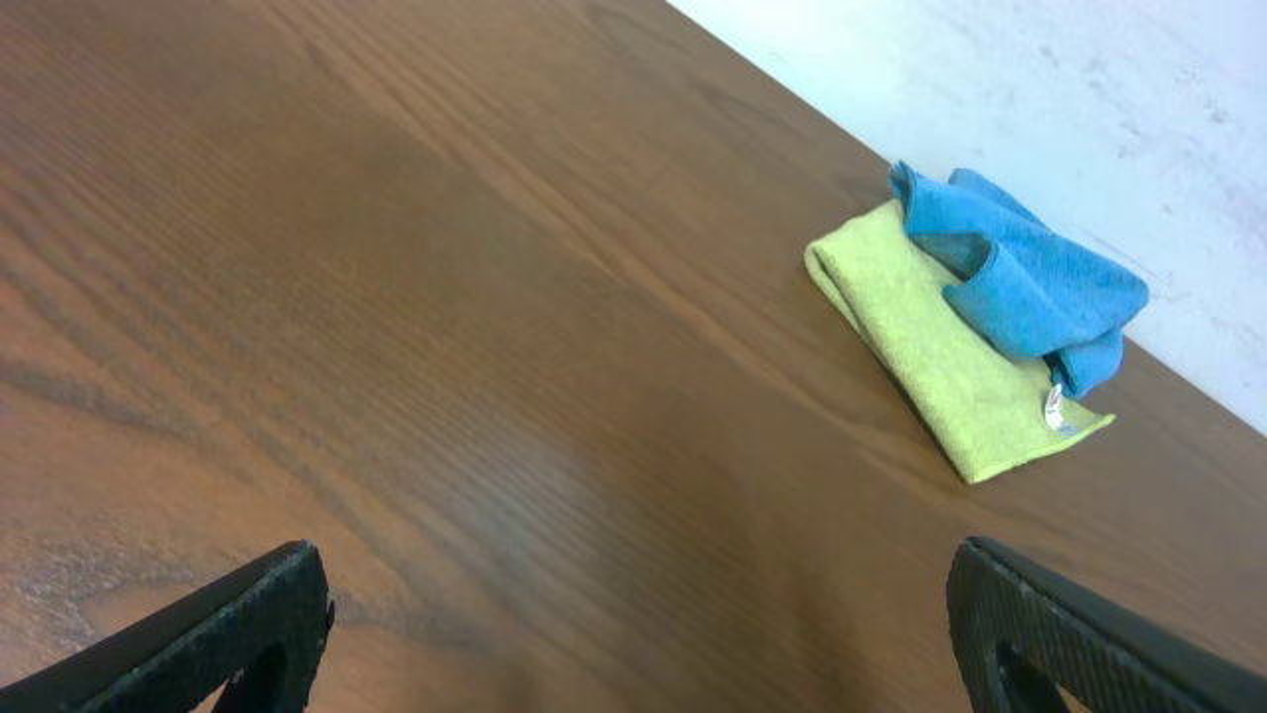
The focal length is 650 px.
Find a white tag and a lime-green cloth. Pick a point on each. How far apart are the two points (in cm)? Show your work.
White tag: pixel (1058, 424), depth ≈ 41.5 cm
Lime-green cloth: pixel (978, 393), depth ≈ 38.4 cm
Difference across the image ≈ 7.3 cm
Depth difference = 41.5 - 38.4 = 3.1 cm
Straight-line distance = √(difference across the image² + depth difference²) = √(7.3² + 3.1²) = 7.9 cm
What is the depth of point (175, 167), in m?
0.253
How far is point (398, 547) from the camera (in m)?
0.208
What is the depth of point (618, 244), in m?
0.343
